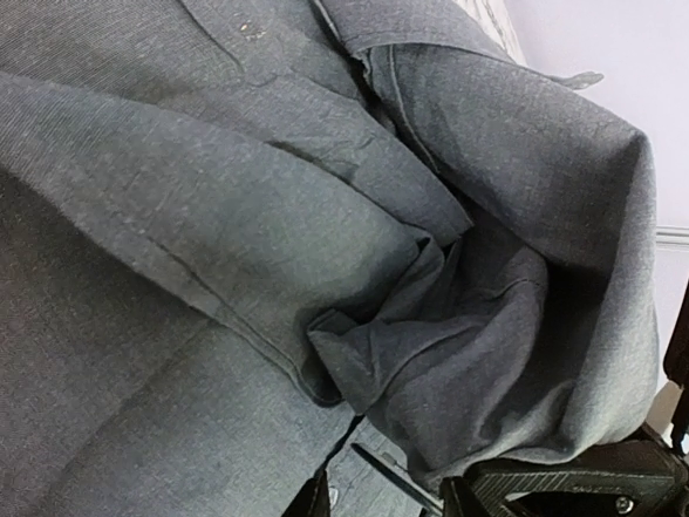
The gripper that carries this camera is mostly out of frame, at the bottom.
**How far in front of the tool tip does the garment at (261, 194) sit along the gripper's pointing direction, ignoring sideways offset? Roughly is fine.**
5 centimeters

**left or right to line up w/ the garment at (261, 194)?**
Left

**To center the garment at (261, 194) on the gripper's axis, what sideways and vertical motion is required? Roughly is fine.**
4 centimeters to the left; 7 centimeters up

